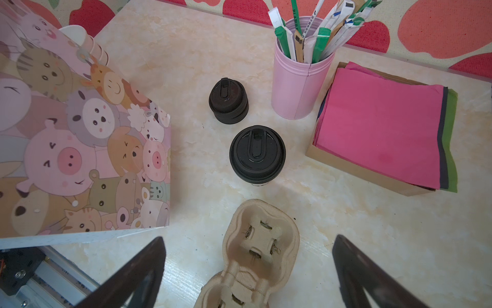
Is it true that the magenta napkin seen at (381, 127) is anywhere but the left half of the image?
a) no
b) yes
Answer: b) yes
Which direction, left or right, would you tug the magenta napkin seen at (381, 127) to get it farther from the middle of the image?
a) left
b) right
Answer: b) right
